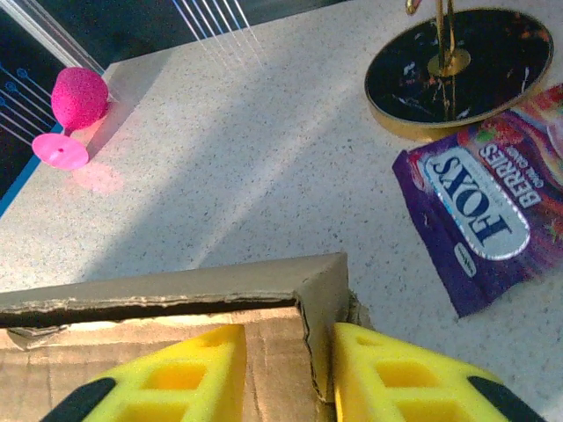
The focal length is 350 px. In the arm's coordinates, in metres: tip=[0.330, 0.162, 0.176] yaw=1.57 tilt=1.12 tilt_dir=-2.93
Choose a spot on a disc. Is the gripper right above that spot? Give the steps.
Disc: pixel (419, 105)
Going straight down, the gripper lands at: (392, 405)
Error right in the picture ~ 0.071 m
Error up in the picture ~ 0.229 m
Picture right, in the arm's axes = (cos(yaw), sin(yaw)) = (cos(1.57), sin(1.57)) = (0.001, 1.000)
Picture up, in the arm's axes = (-sin(yaw), cos(yaw)) = (-1.000, 0.001)
Move = error right * picture right + error up * picture up = 0.071 * (0.001, 1.000) + 0.229 * (-1.000, 0.001) = (-0.229, 0.071) m
Target = tip + move = (0.330, 0.162) + (-0.229, 0.071) = (0.101, 0.233) m
Distance to move = sqrt((-0.229)**2 + 0.071**2) = 0.240 m
Lined up (within 0.02 m)? 0.240 >= 0.02, so no
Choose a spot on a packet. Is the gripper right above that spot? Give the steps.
Packet: pixel (481, 188)
Going straight down, the gripper lands at: (392, 405)
Error right in the picture ~ 0.088 m
Error up in the picture ~ 0.122 m
Picture right, in the arm's axes = (cos(yaw), sin(yaw)) = (cos(1.57), sin(1.57)) = (0.001, 1.000)
Picture up, in the arm's axes = (-sin(yaw), cos(yaw)) = (-1.000, 0.001)
Move = error right * picture right + error up * picture up = 0.088 * (0.001, 1.000) + 0.122 * (-1.000, 0.001) = (-0.122, 0.088) m
Target = tip + move = (0.330, 0.162) + (-0.122, 0.088) = (0.208, 0.250) m
Distance to move = sqrt((-0.122)**2 + 0.088**2) = 0.150 m
Lined up (within 0.02 m)? 0.150 >= 0.02, so no
